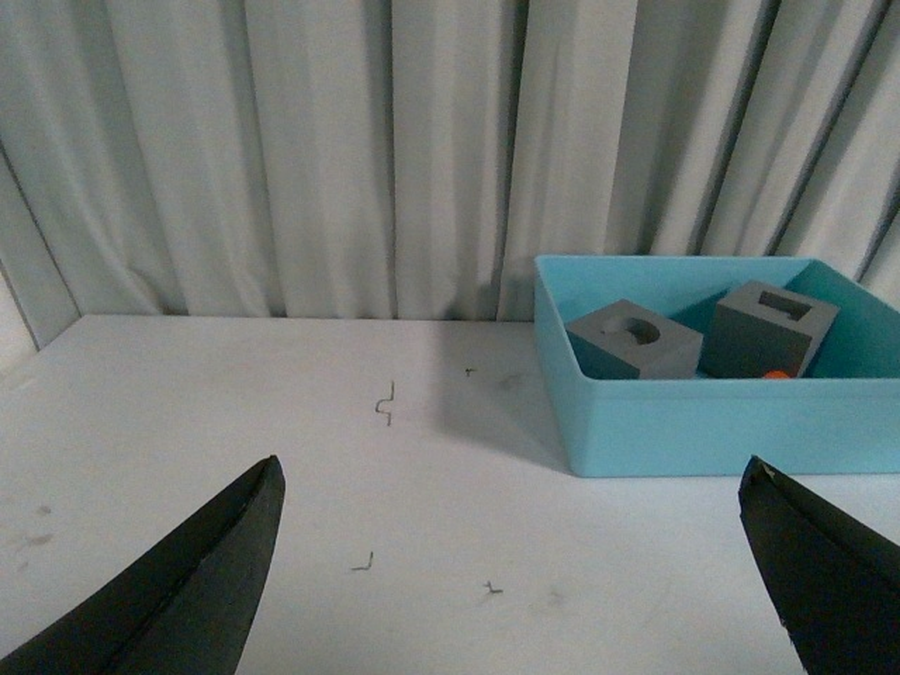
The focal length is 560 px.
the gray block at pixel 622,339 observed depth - 499 millimeters
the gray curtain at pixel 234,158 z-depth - 566 millimeters
